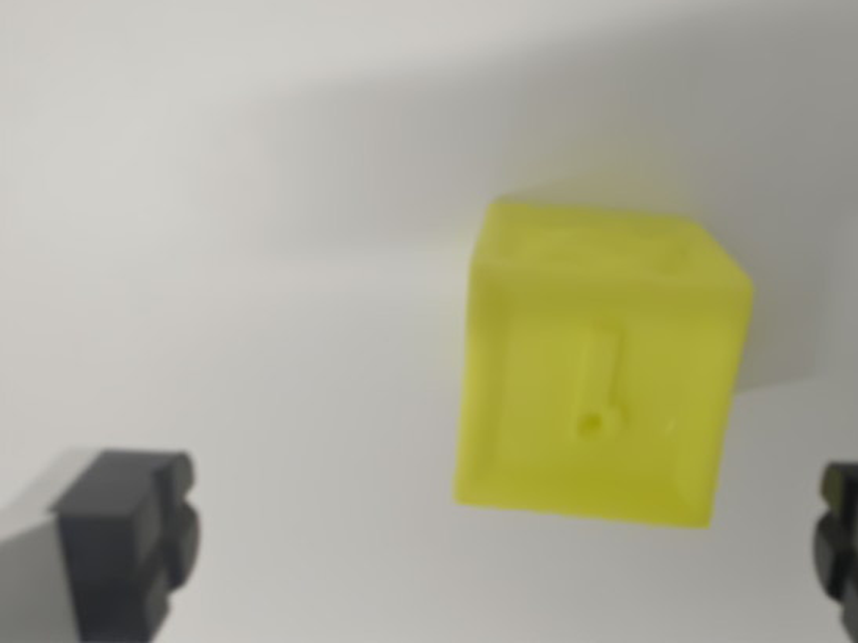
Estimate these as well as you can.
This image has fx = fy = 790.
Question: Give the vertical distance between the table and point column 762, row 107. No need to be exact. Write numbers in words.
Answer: Zero millimetres

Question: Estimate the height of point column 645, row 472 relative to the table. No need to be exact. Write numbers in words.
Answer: Fifty-four millimetres

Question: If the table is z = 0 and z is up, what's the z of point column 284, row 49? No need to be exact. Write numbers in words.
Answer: Zero millimetres

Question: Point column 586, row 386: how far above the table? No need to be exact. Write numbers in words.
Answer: Fifty-two millimetres

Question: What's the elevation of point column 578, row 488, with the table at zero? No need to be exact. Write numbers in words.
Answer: Fifty-four millimetres

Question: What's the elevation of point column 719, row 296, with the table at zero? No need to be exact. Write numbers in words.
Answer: Fifty-four millimetres

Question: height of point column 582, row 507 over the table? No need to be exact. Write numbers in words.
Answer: Fifty-four millimetres

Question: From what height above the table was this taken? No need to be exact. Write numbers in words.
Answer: One hundred ninety-six millimetres

